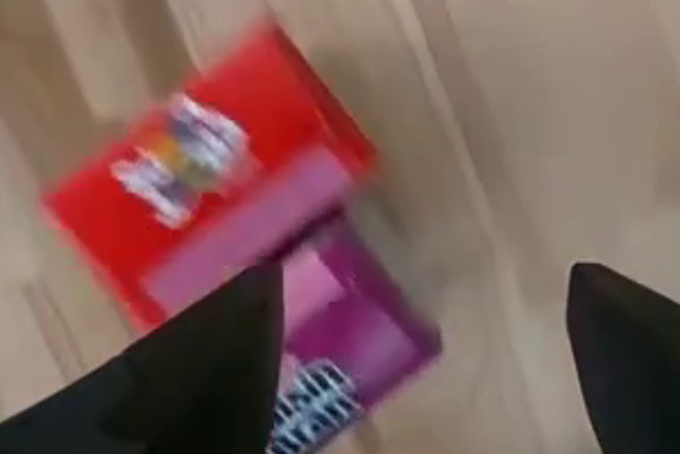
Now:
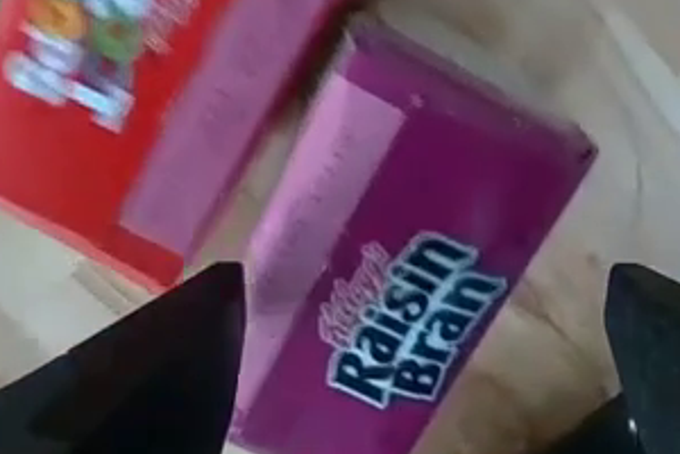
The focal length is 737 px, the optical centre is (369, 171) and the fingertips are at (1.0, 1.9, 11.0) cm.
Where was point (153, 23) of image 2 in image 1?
[223, 179]
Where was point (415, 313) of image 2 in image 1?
[300, 406]
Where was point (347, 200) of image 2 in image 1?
[291, 328]
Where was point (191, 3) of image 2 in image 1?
[249, 177]
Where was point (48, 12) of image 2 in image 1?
[161, 147]
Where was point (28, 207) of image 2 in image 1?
[92, 253]
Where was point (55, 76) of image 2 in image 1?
[147, 182]
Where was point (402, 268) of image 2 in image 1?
[303, 375]
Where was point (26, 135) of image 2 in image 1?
[113, 208]
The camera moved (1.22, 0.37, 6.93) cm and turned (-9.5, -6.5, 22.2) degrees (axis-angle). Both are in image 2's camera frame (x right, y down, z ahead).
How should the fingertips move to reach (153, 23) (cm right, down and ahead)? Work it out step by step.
In image 1: (223, 179)
Lens distortion: small
With the camera's turn undone = (223, 179) rotated by (9.5, 6.5, -22.2) degrees = (296, 98)
Disparity in x = 296 - 153 = 143 px
Pixels from centre = 296 - 369 = -73 px
Depth = (focal length * move right - pixels from centre * move ahead) / disparity = (737 * 1.22 - (-73) * 6.93) / 143 = (899.14 - (-505.89)) / 143 = 1405.03 / 143 = 9.8 cm
Right of the camera = (x - centre x) * depth / focal length = (153 - 369) * 9.8 / 737 = -2.9 cm
Down from the camera = (y - centre y) * depth / focal length = (23 - 171) * 9.8 / 737 = -2.0 cm
Offset = (right, down, depth) - fingertips = (-2.9, -2.0, 9.8) - (1.0, 1.9, 11.0) = (-3.9, -3.9, -1.2) cm
Is that point where the fingertips would close? no
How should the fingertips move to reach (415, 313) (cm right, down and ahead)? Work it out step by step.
In image 1: (300, 406)
Lens distortion: small
With the camera's turn undone = (300, 406) rotated by (9.5, 6.5, -22.2) degrees = (451, 273)
Disparity in y = 273 - 313 = -40 px
Pixels from centre = 273 - 171 = 102 px
Depth = (focal length * move down - pixels from centre * move ahead) / disparity = (737 * 0.37 - 102 * 6.93) / (-40) = (272.69 - 706.86) / (-40) = -434.17 / (-40) = 10.9 cm
Right of the camera = (x - centre x) * depth / focal length = (415 - 369) * 10.9 / 737 = 0.7 cm
Down from the camera = (y - centre y) * depth / focal length = (313 - 171) * 10.9 / 737 = 2.1 cm
Offset = (right, down, depth) - fingertips = (0.7, 2.1, 10.9) - (1.0, 1.9, 11.0) = (-0.3, 0.2, -0.1) cm
Is that point where the fingertips would close? yes
